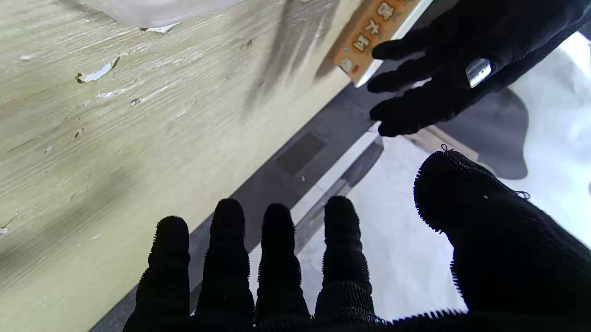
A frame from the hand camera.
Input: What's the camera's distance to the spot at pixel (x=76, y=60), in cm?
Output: around 8.9 cm
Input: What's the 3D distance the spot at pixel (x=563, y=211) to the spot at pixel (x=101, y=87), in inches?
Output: around 38.9 in
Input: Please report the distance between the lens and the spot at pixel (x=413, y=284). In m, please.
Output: around 0.447 m
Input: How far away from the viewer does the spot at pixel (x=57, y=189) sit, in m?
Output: around 0.123 m
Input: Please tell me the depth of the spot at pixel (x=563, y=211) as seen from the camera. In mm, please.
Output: around 653 mm
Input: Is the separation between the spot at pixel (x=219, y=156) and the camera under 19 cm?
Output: no
